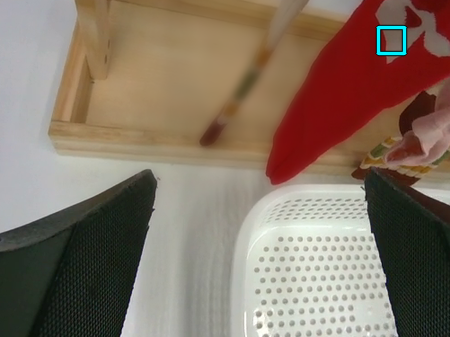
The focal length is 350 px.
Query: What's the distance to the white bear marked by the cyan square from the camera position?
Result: about 0.177 m
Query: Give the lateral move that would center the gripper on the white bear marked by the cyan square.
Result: right 0.068 m
